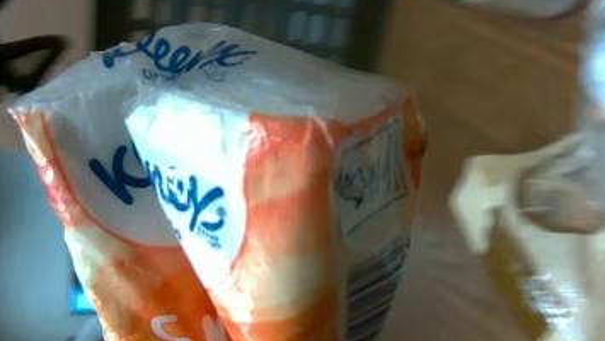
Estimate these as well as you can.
Q1. How far into the scene is the spot at pixel (445, 31), counting from the camera, in millimetres?
A1. 448

Q2. Distance from the spot at pixel (432, 104) to the spot at pixel (532, 138), in millimetres?
A2. 130

Q3. How far away does the spot at pixel (309, 0) sit from the point where this was shot, in millimetres?
A3. 510

Q4. Depth of the spot at pixel (532, 196) from the viewer, in millimetres?
A4. 286

Q5. how far apart the spot at pixel (331, 219) and the spot at pixel (445, 31)
I need it in millimetres.
A5. 416

Q6. What's the camera depth reading for the spot at pixel (432, 104), in millimetres?
A6. 458

Q7. When you look at this picture and think about how far things are from the camera, which would you say is nearer, the spot at pixel (432, 99) or the spot at pixel (532, 138)?
A7. spot at pixel (532, 138)

Q8. Please tell me the depth of the spot at pixel (331, 219) as seen from the camera. I need it in millimetres.
A8. 65

